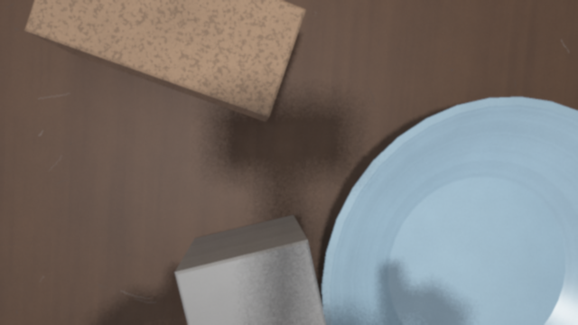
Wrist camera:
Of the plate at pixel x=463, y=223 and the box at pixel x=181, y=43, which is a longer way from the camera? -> the plate
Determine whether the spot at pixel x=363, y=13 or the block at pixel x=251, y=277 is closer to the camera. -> the block at pixel x=251, y=277
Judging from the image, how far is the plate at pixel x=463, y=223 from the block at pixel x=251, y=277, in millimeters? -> ~100 mm
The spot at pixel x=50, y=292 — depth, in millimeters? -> ~153 mm
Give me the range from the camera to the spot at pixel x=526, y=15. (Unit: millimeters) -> ~167 mm
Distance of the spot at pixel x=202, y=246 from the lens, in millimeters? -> ~140 mm
